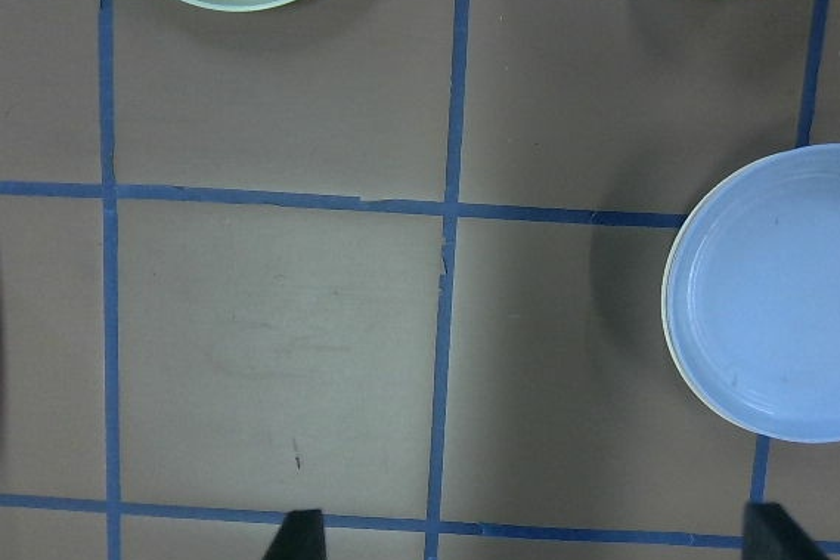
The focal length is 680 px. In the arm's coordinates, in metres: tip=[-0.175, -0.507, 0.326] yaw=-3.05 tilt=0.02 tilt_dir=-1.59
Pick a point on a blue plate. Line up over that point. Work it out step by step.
Blue plate: at (805, 291)
Spot straight below the gripper: (496, 310)
Error right in the image ≈ 0.219 m
Error up in the image ≈ 0.009 m
Image right, in the arm's axes = (cos(yaw), sin(yaw)) = (cos(-3.05), sin(-3.05)) = (-0.996, -0.091)
Image up, in the arm's axes = (-sin(yaw), cos(yaw)) = (0.091, -0.996)
Move = error right × image right + error up × image up = 0.219 × (-0.996, -0.091) + 0.009 × (0.091, -0.996) = (-0.217, -0.029) m
Goal = tip + move = (-0.175, -0.507) + (-0.217, -0.029) = (-0.392, -0.536) m
Distance to move = √((-0.217)² + (-0.029)²) = 0.219 m
Already lined up (within 0.02 m)? 0.219 ≥ 0.02, so no
